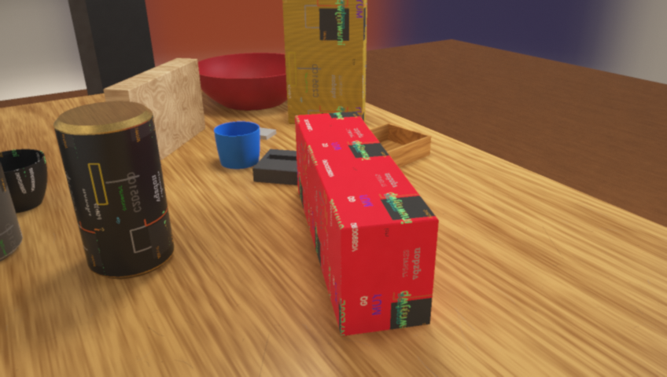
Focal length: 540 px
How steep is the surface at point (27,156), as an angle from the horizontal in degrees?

87

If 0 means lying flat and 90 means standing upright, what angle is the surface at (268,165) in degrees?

1

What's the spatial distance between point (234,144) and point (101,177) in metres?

0.222

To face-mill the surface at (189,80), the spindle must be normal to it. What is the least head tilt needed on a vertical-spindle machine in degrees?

90

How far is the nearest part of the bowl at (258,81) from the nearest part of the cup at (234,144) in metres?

0.133

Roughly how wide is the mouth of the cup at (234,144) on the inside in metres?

0.048

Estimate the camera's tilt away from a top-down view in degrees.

65

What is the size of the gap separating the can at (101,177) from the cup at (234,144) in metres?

0.151

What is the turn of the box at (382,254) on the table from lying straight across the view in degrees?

79

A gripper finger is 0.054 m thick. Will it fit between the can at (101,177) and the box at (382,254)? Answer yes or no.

Yes.

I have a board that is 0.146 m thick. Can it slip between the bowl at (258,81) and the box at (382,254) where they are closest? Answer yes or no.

Yes.

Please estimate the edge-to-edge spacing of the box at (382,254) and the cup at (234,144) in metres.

0.082

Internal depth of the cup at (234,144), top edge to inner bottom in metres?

0.033

